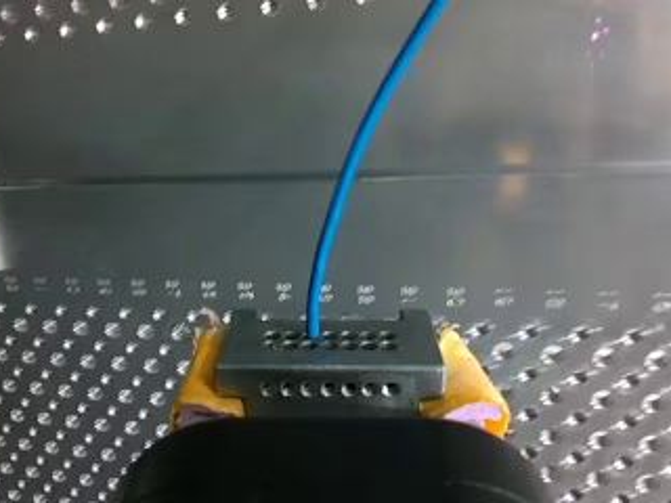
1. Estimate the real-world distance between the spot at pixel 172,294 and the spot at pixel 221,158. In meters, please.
0.077 m
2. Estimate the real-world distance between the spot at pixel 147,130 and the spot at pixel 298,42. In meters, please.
0.084 m
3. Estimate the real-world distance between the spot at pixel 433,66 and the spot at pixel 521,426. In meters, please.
0.161 m
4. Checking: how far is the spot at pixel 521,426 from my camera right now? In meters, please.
0.284 m
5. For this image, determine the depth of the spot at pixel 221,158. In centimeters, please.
28.6 cm
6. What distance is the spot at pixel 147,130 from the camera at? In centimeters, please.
29.2 cm
